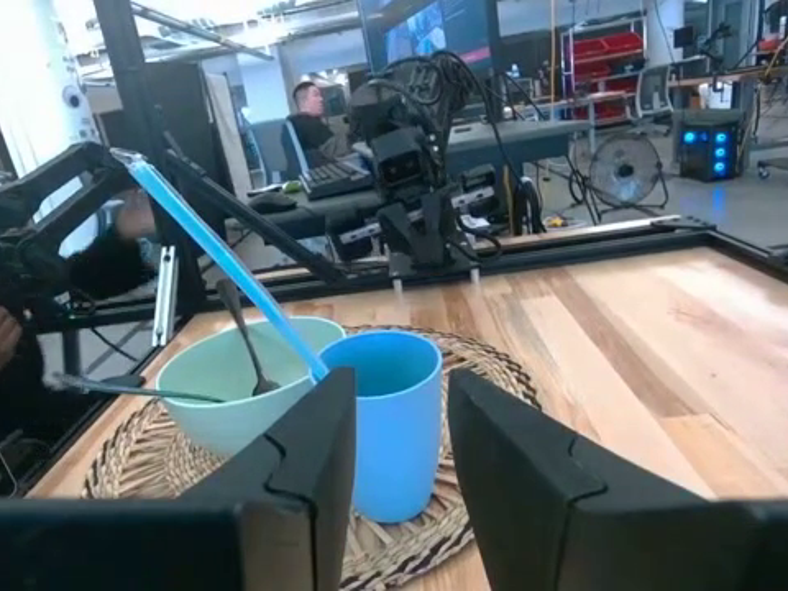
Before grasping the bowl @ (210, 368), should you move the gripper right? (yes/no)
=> No.
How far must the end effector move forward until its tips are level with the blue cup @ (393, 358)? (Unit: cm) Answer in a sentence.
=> The approach-axis offset between the TCP and the blue cup @ (393, 358) is 20.9 cm.
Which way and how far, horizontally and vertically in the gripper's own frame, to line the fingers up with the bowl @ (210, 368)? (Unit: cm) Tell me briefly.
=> Move 13.2 cm to the left and 15.8 cm down.
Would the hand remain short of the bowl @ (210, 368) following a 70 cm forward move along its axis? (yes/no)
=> No.
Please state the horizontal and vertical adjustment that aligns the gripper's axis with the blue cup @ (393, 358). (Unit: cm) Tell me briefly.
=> Shift 1.4 cm to the right and 9.9 cm down.
